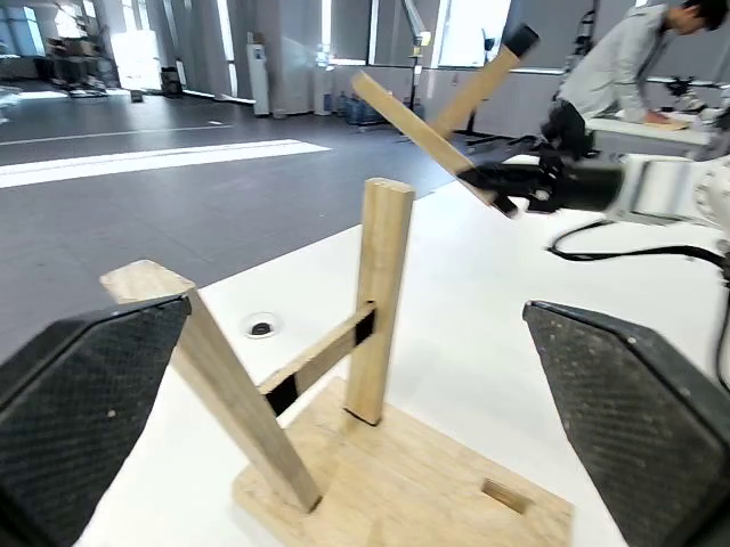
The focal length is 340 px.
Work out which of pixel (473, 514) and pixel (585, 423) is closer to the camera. pixel (585, 423)
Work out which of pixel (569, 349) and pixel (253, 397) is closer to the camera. pixel (569, 349)
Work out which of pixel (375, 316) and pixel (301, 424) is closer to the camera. pixel (375, 316)
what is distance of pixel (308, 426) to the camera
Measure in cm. approximately 32.0 cm
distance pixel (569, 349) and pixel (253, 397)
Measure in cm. approximately 15.1 cm
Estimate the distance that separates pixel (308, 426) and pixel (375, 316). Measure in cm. approximately 13.0 cm
